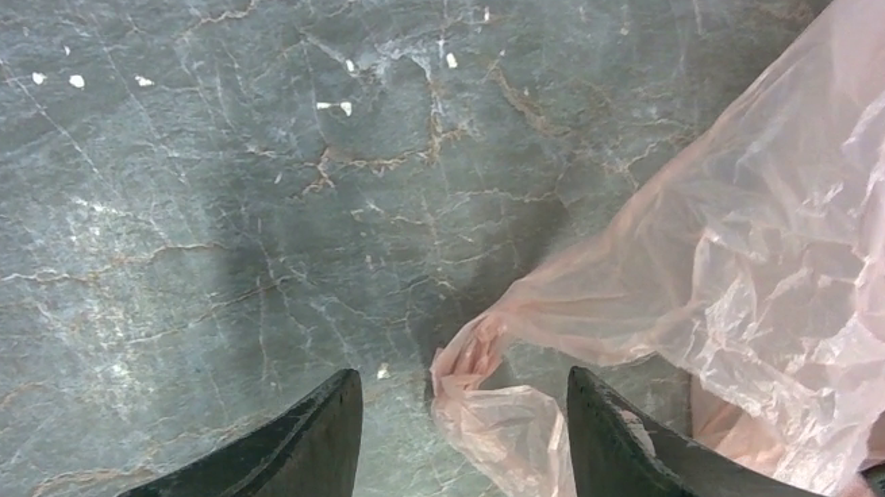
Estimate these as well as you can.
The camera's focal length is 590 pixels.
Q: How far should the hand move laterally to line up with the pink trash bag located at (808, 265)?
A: 0.089 m to the right
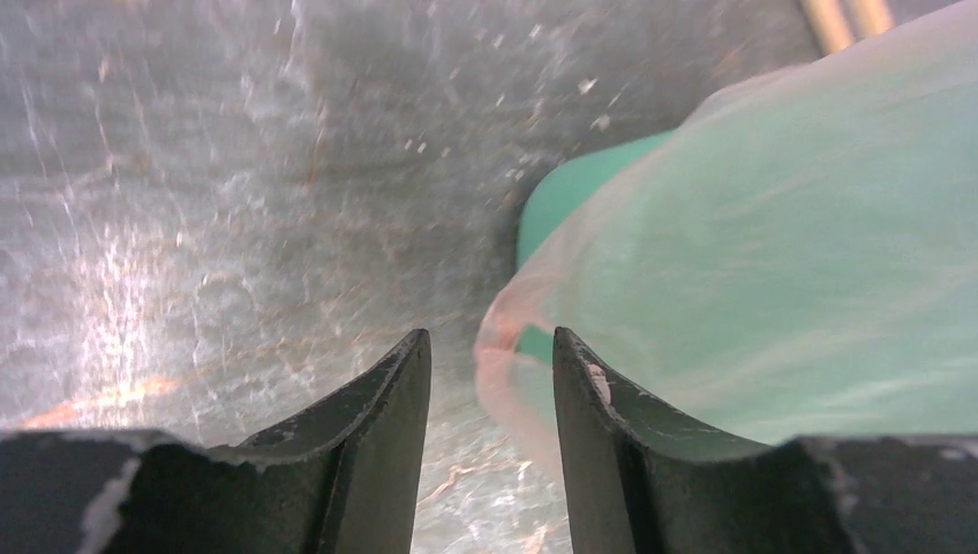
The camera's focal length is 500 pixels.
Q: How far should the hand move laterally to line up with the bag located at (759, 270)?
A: 0.074 m to the right
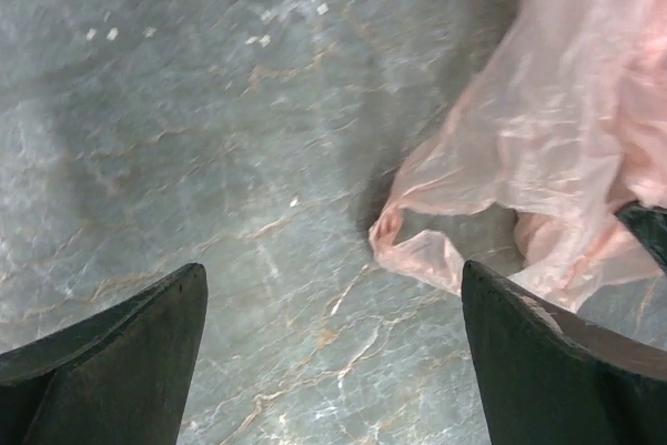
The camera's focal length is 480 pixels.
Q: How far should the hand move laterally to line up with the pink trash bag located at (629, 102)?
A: 0.146 m to the right
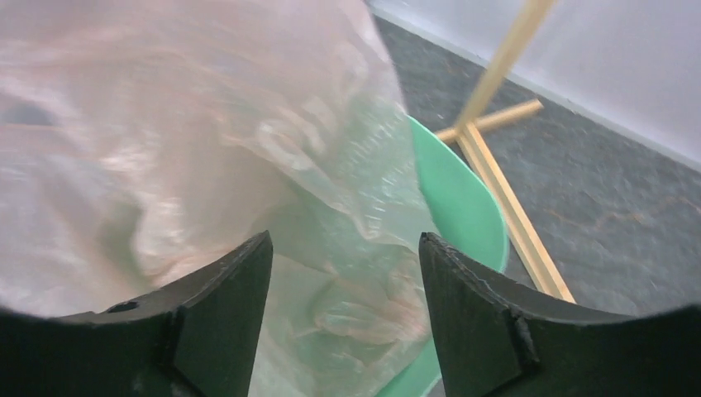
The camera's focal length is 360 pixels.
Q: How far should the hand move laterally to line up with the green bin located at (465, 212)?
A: 0.083 m to the right
